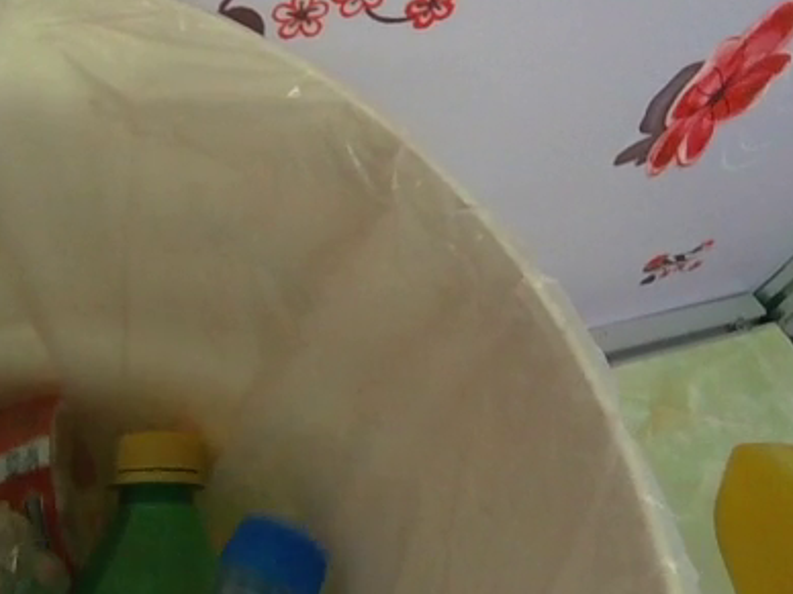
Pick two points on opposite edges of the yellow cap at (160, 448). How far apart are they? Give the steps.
Real size ≈ 1.6 cm
Edge pixels: (160, 431), (160, 482)
Size in the image = 482 − 431 = 51 px
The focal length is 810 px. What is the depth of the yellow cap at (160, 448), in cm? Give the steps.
Depth = focal length × real size / size in the image = 810 × 1.6 / 51 = 25.4 cm
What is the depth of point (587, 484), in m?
0.146
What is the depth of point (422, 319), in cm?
19.0
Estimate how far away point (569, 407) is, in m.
0.154
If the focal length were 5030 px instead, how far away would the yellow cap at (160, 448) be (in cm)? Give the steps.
Depth = focal length × real size / size in the image = 5030 × 1.6 / 51 = 157.8 cm
